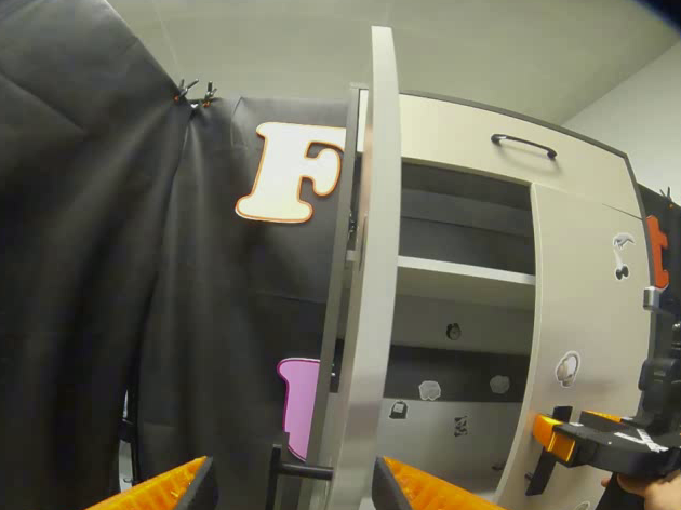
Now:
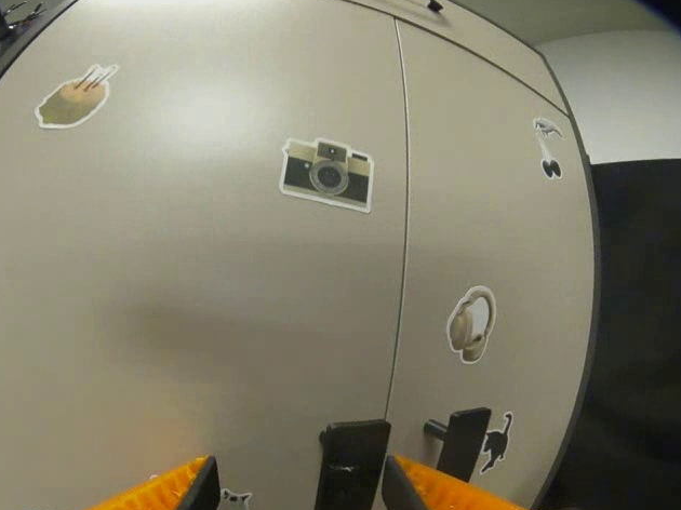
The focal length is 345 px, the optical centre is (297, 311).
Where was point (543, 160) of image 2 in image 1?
[616, 268]
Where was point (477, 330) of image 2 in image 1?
[570, 372]
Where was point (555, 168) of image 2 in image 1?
[624, 271]
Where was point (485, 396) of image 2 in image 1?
[570, 404]
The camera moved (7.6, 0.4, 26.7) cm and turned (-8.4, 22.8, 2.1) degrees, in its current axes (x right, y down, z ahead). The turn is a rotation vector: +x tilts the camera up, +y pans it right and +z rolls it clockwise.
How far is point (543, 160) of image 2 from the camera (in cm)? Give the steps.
Same point in image 1: (616, 268)
Lens distortion: too large to triangulate
Estimated depth ~ 21.8 cm
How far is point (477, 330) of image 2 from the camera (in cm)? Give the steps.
Same point in image 1: (570, 372)
Lens distortion: too large to triangulate
Estimated depth ~ 19.8 cm
